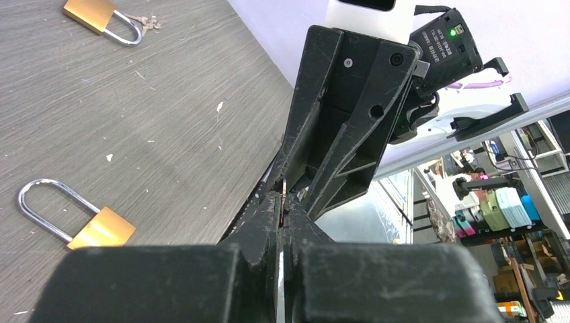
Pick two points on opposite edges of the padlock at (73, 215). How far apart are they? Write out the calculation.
Physical size: about 4.8 cm
Endpoints: (61, 239), (84, 198)
Apparent size = sqrt((84 - 61)^2 + (239 - 198)^2) = 47 px
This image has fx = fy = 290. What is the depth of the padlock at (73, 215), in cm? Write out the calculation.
Distance from the camera = focal length * physical size / apparent size = 290 * 4.8 / 47 = 29.6 cm
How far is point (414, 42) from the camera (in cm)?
23.9
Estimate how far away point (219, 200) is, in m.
0.474
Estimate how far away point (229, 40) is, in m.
0.664
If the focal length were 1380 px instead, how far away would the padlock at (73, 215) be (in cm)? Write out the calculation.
Distance from the camera = focal length * physical size / apparent size = 1380 * 4.8 / 47 = 140.9 cm
